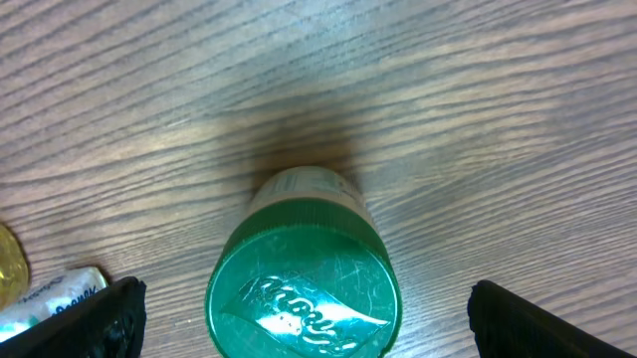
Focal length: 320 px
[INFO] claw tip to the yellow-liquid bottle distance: 201 millimeters
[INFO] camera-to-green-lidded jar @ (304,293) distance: 101 millimeters
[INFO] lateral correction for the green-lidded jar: 3 millimeters to the left
